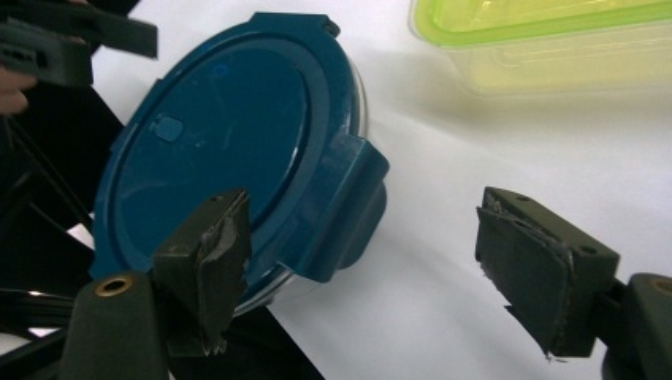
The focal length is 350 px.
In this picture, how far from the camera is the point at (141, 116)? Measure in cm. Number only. 18.7
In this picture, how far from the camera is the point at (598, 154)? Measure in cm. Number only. 14.6
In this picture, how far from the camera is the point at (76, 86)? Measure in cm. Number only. 18.1
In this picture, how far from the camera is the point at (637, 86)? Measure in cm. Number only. 14.9
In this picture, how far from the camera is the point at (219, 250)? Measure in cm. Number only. 7.5
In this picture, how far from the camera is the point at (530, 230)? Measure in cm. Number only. 7.6
